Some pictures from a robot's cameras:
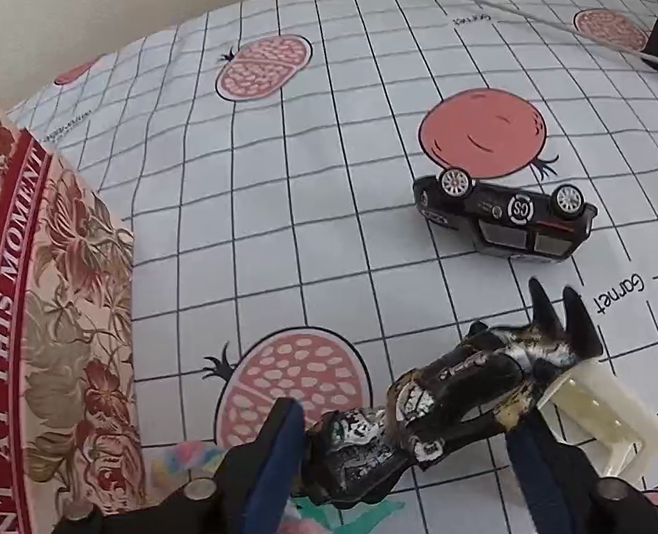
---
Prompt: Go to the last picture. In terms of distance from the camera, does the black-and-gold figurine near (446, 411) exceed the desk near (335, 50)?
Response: No.

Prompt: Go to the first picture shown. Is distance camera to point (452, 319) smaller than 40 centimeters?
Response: Yes.

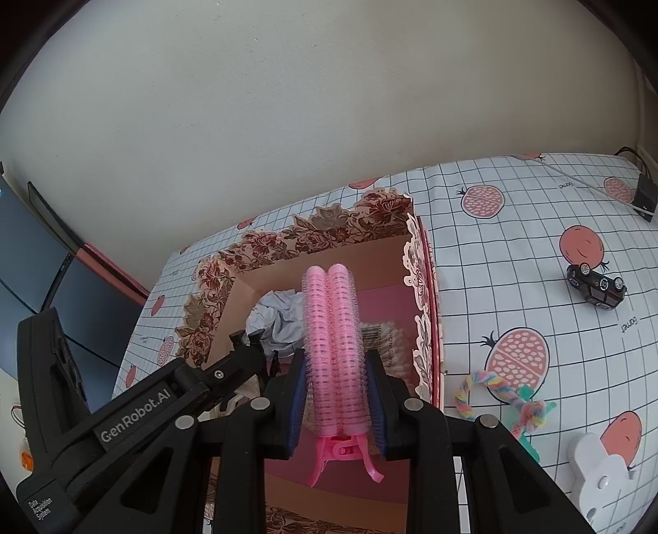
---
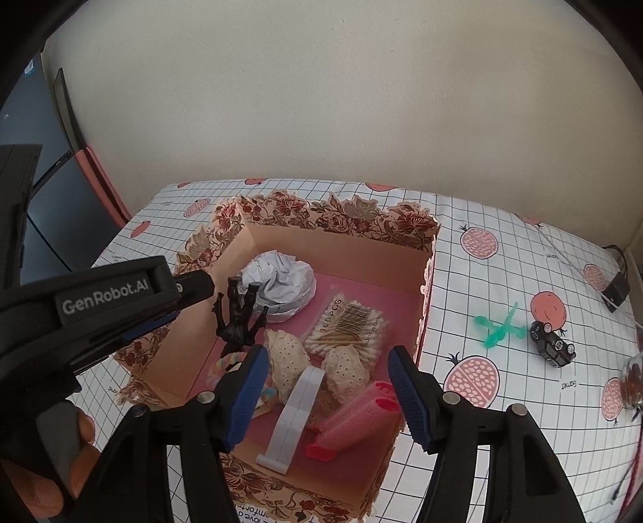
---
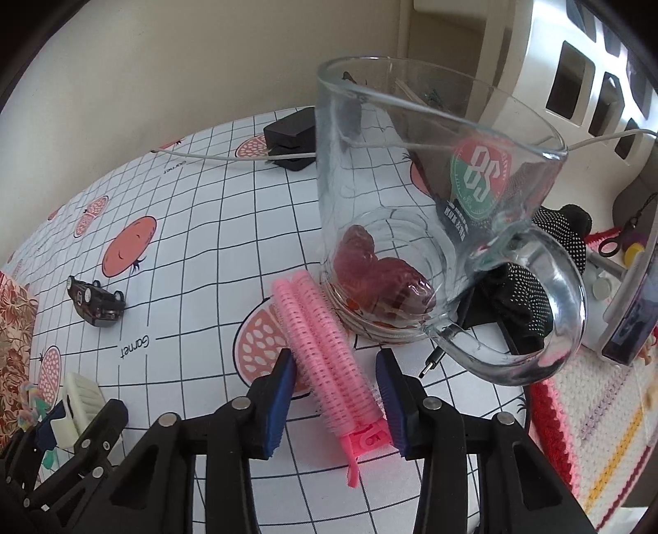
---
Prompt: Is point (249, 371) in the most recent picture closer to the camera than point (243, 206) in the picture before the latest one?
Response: Yes.

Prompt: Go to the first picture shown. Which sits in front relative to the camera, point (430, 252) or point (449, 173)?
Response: Point (449, 173).

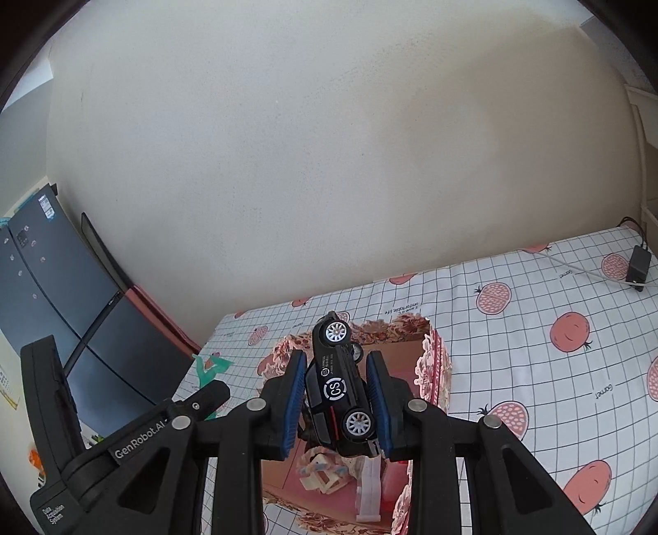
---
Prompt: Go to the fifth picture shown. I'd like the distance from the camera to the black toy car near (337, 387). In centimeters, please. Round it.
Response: Around 10 centimeters.

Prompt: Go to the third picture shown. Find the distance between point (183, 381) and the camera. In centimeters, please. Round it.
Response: Around 23 centimeters.

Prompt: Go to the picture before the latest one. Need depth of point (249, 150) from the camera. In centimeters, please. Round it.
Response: Around 23 centimeters.

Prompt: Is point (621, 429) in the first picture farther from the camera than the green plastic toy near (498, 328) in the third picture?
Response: No.

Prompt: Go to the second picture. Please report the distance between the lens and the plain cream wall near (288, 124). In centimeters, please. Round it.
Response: Around 40 centimeters.

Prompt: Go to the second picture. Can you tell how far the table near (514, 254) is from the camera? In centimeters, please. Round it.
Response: Around 22 centimeters.

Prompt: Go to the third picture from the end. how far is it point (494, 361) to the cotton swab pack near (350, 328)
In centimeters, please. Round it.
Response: Around 17 centimeters.

